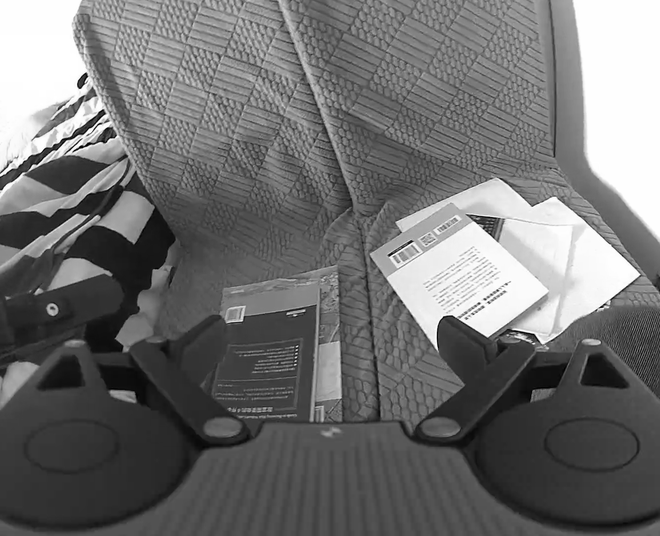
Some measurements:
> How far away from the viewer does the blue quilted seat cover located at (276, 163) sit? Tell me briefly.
About 54.6 centimetres.
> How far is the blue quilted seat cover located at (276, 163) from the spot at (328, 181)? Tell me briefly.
My estimate is 8.5 centimetres.
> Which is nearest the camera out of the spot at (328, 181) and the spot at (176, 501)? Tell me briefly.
the spot at (176, 501)
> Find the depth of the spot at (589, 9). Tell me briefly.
33.2 centimetres or so.
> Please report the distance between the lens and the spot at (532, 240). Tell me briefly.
The depth is 45.7 centimetres.
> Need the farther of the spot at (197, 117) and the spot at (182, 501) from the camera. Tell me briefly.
The spot at (197, 117) is further.
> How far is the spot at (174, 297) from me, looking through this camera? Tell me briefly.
It's 63.8 centimetres away.
